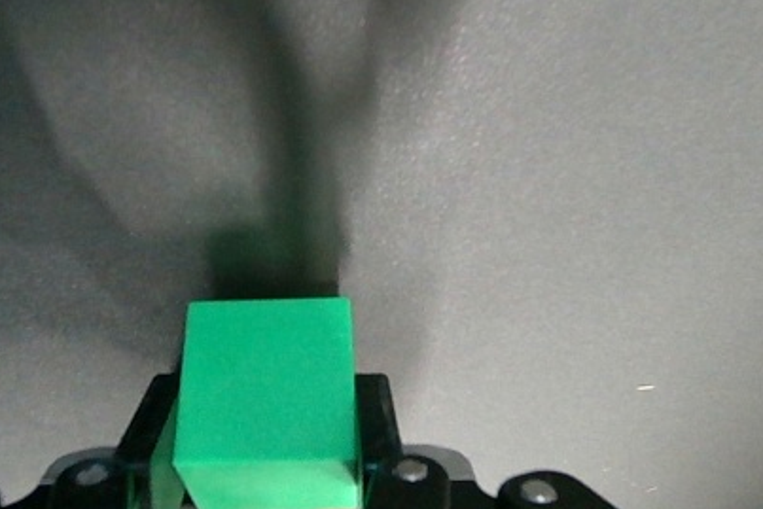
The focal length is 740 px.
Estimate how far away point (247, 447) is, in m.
0.13
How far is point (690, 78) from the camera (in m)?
0.13
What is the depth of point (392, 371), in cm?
19.7
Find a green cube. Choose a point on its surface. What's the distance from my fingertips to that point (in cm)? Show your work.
Where the fingertips would meet: pixel (272, 448), depth: about 16.4 cm
Green cube: pixel (267, 438), depth: about 13.2 cm
Forward = object depth - fingertip depth = 13.2 - 16.4 = -3.2 cm
Right of the fingertips: about 0.1 cm
Down from the fingertips: about -1.4 cm
Total distance = sqrt(forward^2 + right^2 + down^2) = sqrt((-3.2)^2 + 0.1^2 + (-1.4)^2) = 3.5 cm
